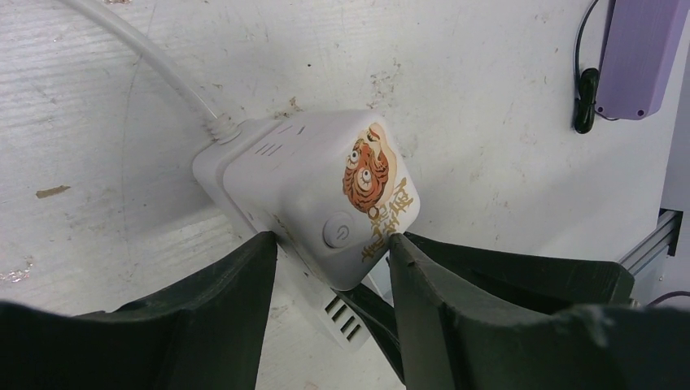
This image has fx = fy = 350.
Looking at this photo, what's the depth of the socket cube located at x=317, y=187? 4.9 in
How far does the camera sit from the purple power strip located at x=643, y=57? 13.4 in
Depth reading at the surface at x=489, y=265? 6.7 in
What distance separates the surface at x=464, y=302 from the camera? 3.0 in
